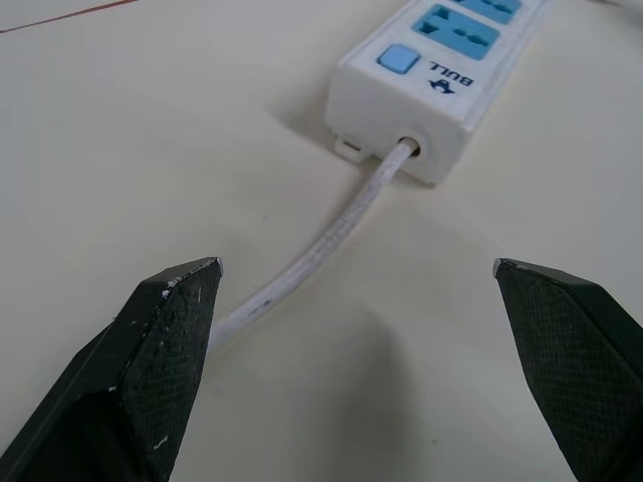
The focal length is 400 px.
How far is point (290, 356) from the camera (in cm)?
11.0
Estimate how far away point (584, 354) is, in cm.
6.7
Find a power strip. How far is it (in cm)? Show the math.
Position in the image: (423, 80)
Endpoints: (373, 35), (489, 104)
Span in the image = sqrt((489 - 373)^2 + (104 - 35)^2) = 135 px
True span ≈ 5.4 cm
Depth = focal length * true span / span in the image = 400 * 5.4 / 135 = 16.0 cm
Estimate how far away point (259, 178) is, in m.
0.15
